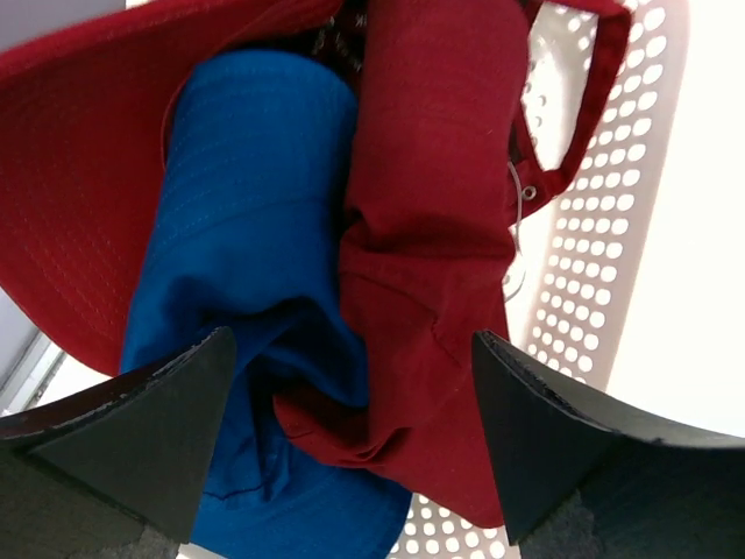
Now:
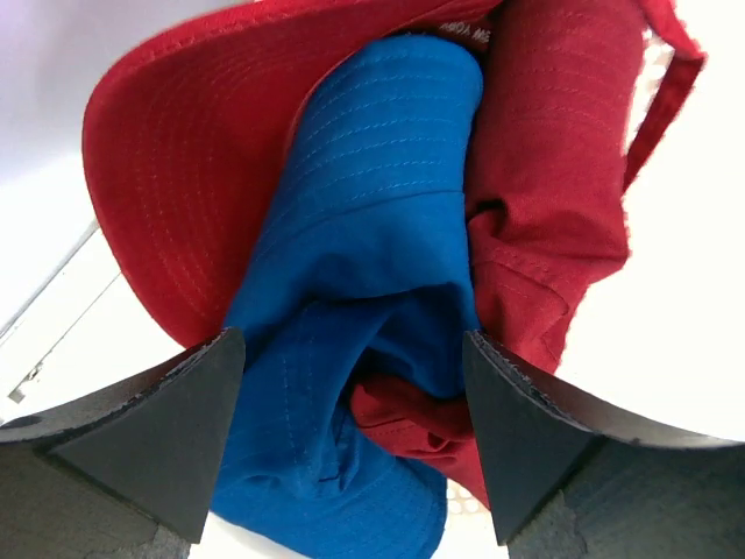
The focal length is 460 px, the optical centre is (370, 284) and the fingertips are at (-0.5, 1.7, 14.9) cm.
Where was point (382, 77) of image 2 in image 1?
[213, 96]
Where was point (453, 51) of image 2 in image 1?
[284, 61]
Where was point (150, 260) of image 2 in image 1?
[47, 293]
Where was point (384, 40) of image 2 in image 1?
[211, 59]
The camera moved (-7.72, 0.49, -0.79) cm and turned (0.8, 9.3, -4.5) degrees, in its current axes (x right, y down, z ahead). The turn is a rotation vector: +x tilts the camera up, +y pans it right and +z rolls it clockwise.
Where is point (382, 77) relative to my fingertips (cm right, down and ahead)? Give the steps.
Match in image 1: (213, 96)
Lens distortion: small
Without the rotation = (213, 96) rotated by (-0.8, -9.3, 4.5) degrees = (142, 75)
Parallax in x = 142 - 382 = -240 px
Pixels from centre = 142 - 370 = -228 px
Depth = (focal length * move right - pixels from centre * move ahead) / parallax = (460 * (-7.72) - (-228) * (-0.79)) / (-240) = (-3551.2 - 180.12) / (-240) = -3731.32 / (-240) = 15.5 cm
Right of the camera = (x - centre x) * depth / focal length = (382 - 370) * 15.5 / 460 = 0.4 cm
Down from the camera = (y - centre y) * depth / focal length = (77 - 284) * 15.5 / 460 = -7.0 cm
Offset = (right, down, depth) - fingertips = (0.4, -7.0, 15.5) - (-0.5, 1.7, 14.9) = (0.9, -8.7, 0.6) cm
Would closing now pinch that exact spot? no
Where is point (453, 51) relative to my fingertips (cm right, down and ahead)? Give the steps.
Match in image 1: (284, 61)
Lens distortion: small
Without the rotation = (284, 61) rotated by (-0.8, -9.3, 4.5) degrees = (223, 51)
Parallax in x = 223 - 453 = -230 px
Pixels from centre = 223 - 370 = -147 px
Depth = (focal length * move right - pixels from centre * move ahead) / parallax = (460 * (-7.72) - (-147) * (-0.79)) / (-230) = (-3551.2 - 116.13) / (-230) = -3667.33 / (-230) = 15.9 cm
Right of the camera = (x - centre x) * depth / focal length = (453 - 370) * 15.9 / 460 = 2.9 cm
Down from the camera = (y - centre y) * depth / focal length = (51 - 284) * 15.9 / 460 = -8.1 cm
Offset = (right, down, depth) - fingertips = (2.9, -8.1, 15.9) - (-0.5, 1.7, 14.9) = (3.4, -9.8, 1.0) cm
Would closing now pinch that exact spot? no
